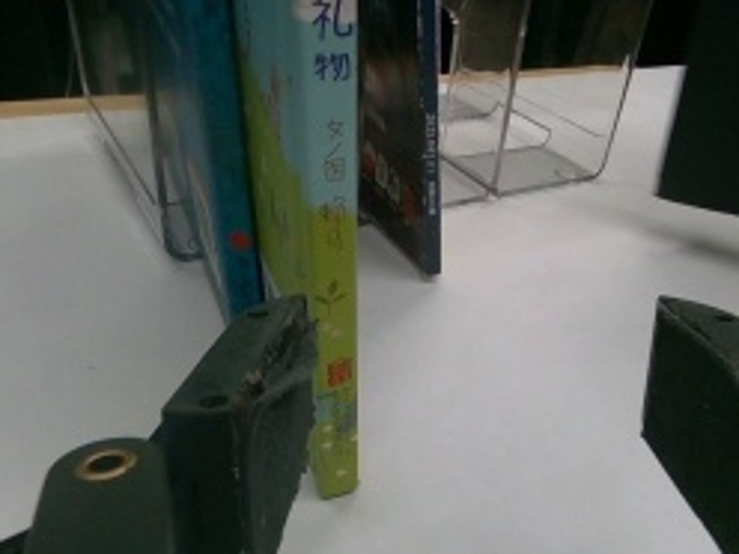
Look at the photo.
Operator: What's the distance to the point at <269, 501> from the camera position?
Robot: It's 0.078 m away.
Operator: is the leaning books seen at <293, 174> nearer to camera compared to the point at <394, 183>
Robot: yes
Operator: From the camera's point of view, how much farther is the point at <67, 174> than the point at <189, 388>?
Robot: Approximately 0.243 m.
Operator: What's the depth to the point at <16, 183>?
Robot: Depth: 0.304 m.
